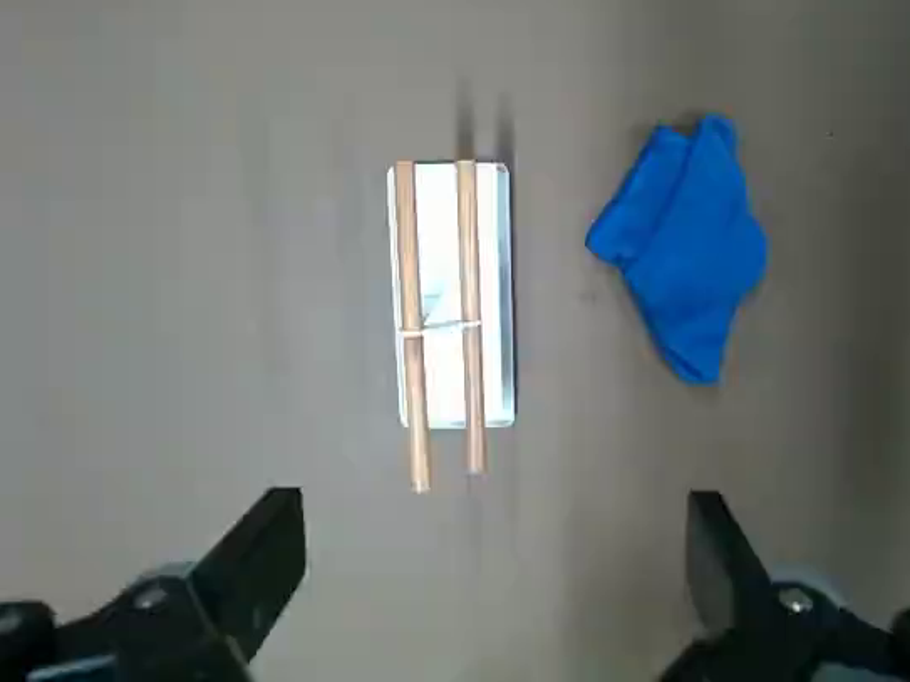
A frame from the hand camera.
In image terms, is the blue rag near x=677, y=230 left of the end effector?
No.

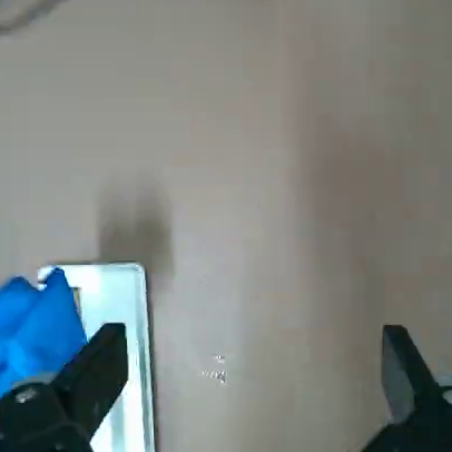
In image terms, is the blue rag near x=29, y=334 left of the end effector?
Yes.

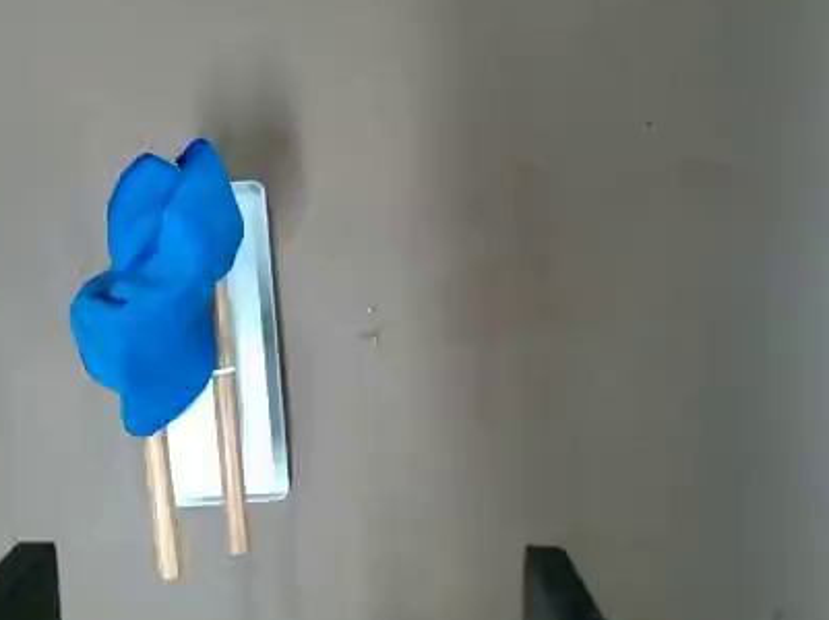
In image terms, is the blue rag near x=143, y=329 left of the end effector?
Yes.

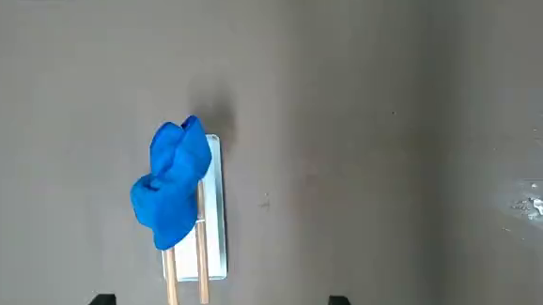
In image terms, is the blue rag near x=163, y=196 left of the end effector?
Yes.

